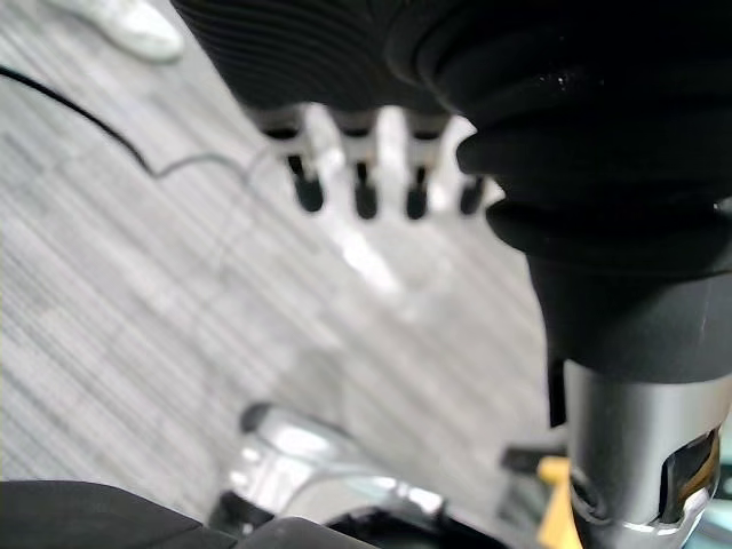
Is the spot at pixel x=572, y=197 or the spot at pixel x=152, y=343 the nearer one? The spot at pixel x=572, y=197
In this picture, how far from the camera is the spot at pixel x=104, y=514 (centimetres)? 11.2cm
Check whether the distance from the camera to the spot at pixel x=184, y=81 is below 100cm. Yes
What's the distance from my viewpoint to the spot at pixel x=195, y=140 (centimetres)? 61.7cm
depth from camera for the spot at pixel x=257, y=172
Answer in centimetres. 64.3cm
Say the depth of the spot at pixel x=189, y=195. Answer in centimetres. 58.1cm
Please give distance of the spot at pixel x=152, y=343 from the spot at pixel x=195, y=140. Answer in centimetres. 36.4cm
